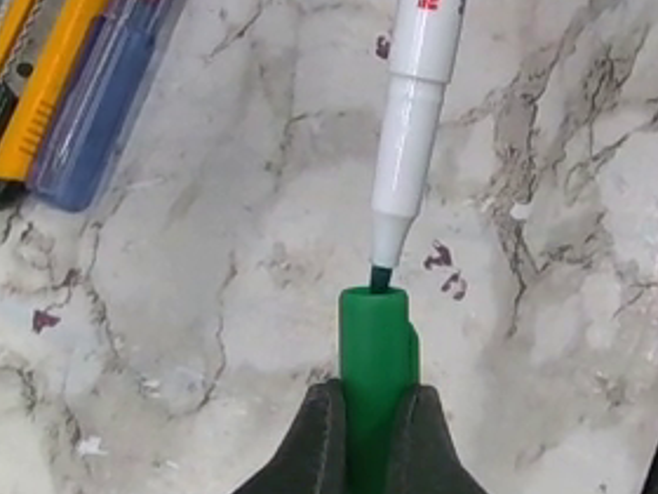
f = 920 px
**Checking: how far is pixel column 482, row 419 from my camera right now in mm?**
305 millimeters

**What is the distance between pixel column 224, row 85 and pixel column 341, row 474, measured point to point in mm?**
247 millimeters

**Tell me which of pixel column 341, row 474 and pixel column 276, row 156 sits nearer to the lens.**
Pixel column 341, row 474

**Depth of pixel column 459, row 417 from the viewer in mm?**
306 millimeters

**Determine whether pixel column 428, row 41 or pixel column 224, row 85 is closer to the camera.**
Pixel column 428, row 41

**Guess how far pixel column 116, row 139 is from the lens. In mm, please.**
328 millimeters

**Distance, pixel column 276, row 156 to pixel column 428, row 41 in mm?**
198 millimeters

